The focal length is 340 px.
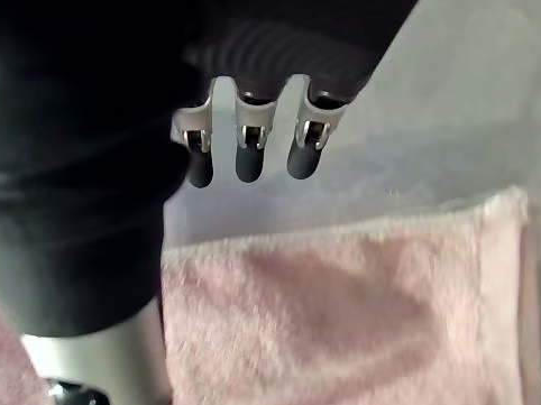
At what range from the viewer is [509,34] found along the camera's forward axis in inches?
10.24

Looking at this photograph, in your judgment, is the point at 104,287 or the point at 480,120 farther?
the point at 480,120

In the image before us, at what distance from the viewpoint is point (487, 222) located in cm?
25.8

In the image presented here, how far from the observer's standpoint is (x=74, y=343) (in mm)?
60

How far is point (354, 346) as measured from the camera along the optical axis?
0.777 ft

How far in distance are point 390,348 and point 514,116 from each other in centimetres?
18.7

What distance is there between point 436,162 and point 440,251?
64 mm

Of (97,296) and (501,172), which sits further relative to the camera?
(501,172)

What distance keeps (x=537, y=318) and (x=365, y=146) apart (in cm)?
18.8

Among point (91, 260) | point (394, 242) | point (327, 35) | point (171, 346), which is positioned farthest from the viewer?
point (394, 242)

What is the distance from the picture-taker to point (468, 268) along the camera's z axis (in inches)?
10.09

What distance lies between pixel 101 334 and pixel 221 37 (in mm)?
64

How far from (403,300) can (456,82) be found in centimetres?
15.6

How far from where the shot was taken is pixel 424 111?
0.836 ft

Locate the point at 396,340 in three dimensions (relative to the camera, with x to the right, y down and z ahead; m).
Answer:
(0.089, 0.098, 0.245)

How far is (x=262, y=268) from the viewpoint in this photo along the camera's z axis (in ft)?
0.743

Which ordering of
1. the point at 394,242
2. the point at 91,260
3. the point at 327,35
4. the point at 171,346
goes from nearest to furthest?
the point at 91,260 → the point at 327,35 → the point at 171,346 → the point at 394,242

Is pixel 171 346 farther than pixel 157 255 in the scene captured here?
Yes

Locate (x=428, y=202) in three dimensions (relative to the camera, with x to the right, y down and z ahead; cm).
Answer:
(11.2, 0.1, 25.9)

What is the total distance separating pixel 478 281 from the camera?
0.846 feet

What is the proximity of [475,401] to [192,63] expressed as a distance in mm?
306

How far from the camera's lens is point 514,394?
26.0 centimetres

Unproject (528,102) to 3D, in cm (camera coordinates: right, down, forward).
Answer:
(18.1, -7.0, 26.6)
